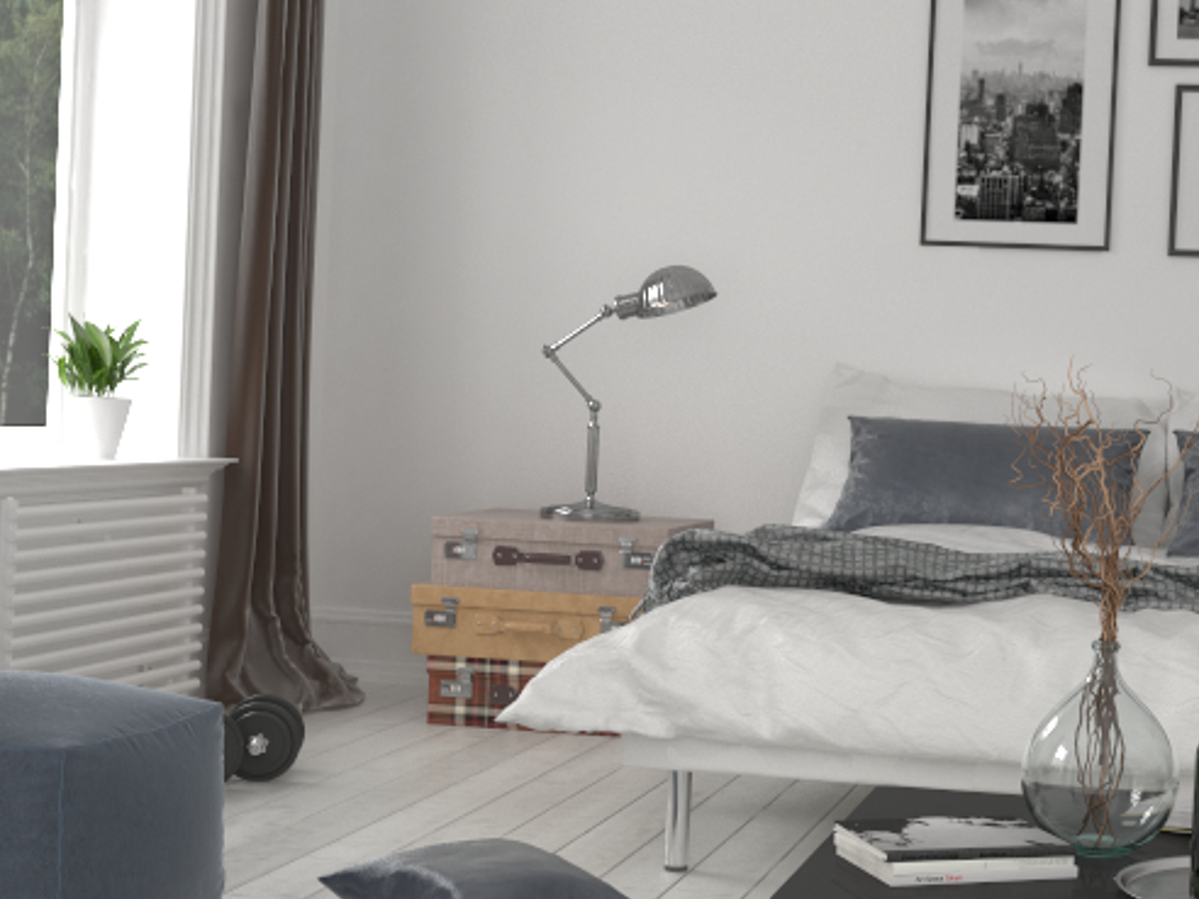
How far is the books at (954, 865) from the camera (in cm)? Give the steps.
Opposite edges: (836, 851), (1077, 871)
Physical size ≈ 31.2 cm
Apparent size = √((1077 - 836)² + (871 - 851)²) = 242 px
Focal length ≈ 2160 px
Distance = focal length · physical size / apparent size = 2160 · 31.2 / 242 = 278.5 cm
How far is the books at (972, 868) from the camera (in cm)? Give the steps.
Opposite edges: (843, 859), (1076, 865)
Physical size ≈ 30.2 cm
Apparent size = √((1076 - 843)² + (865 - 859)²) = 233 px
Distance = focal length · physical size / apparent size = 2160 · 30.2 / 233 = 280.0 cm
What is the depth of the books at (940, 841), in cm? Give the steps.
Opposite edges: (839, 841), (1047, 833)
Physical size ≈ 27.0 cm
Apparent size = √((1047 - 839)² + (841 - 833)²) = 208 px
Distance = focal length · physical size / apparent size = 2160 · 27.0 / 208 = 280.4 cm
